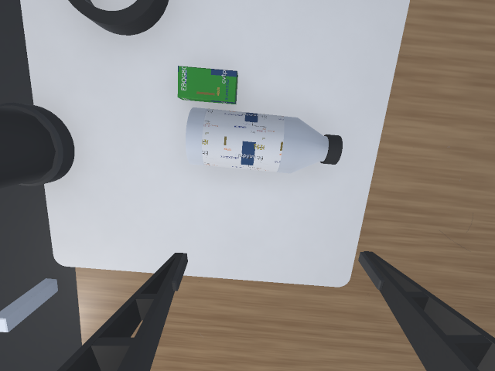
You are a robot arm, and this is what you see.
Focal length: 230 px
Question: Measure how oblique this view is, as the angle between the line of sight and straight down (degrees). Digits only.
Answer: 13

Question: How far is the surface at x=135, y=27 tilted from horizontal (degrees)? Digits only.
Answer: 90

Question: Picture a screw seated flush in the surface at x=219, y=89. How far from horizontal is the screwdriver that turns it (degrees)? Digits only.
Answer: 90

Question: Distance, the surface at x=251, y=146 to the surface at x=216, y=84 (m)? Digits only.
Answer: 0.078

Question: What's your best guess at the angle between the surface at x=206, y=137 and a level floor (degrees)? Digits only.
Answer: 2

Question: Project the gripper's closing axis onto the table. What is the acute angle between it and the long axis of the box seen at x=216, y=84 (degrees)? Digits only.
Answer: 5

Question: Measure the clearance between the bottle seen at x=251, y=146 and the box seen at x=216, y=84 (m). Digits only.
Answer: 0.010

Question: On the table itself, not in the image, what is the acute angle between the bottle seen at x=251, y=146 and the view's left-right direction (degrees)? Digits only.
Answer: 5

